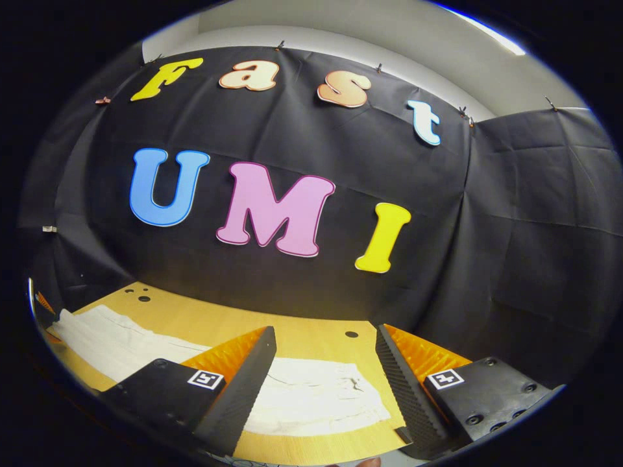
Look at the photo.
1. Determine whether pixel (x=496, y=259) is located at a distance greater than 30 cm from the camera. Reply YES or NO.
YES
